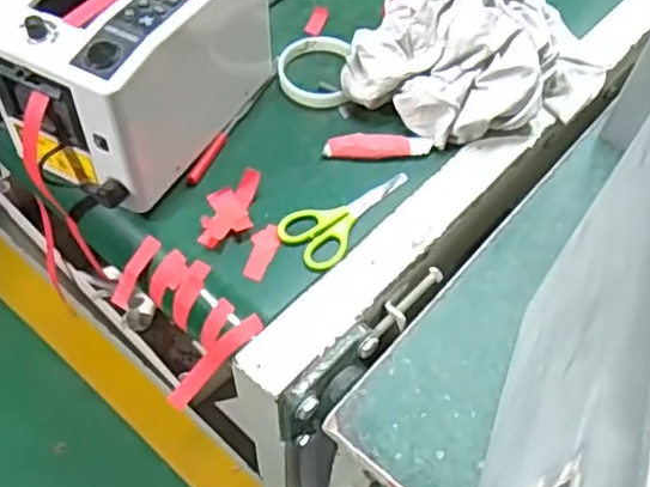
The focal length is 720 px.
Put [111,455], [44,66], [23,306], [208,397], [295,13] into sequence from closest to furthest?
[44,66] < [295,13] < [208,397] < [111,455] < [23,306]

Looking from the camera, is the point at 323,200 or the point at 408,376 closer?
the point at 408,376

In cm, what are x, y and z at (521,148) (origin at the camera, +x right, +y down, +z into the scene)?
(18.8, -9.0, 67.7)

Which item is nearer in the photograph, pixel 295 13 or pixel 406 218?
pixel 406 218

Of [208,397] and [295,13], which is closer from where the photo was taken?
[295,13]

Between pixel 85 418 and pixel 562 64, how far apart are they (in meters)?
1.003

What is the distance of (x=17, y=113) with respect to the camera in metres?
0.592

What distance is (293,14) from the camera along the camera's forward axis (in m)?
0.780

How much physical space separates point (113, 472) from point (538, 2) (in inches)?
39.20

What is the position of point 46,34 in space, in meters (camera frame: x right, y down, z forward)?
(-0.202, -0.152, 0.540)

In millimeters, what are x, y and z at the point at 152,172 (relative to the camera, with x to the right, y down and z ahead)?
(-142, -58, 607)

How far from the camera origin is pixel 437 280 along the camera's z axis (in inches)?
24.21

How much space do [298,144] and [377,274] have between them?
164 mm

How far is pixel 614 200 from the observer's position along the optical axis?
1.397ft

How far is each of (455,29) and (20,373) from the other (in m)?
1.049

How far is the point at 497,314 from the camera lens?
0.593m

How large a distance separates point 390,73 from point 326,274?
208 mm

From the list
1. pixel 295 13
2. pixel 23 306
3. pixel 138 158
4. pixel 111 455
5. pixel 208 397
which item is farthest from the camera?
pixel 23 306

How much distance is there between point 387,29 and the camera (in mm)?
707

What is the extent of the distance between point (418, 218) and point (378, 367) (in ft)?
0.466

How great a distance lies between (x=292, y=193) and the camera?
2.122 ft

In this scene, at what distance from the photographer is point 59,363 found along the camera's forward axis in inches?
53.30

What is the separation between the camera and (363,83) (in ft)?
2.235
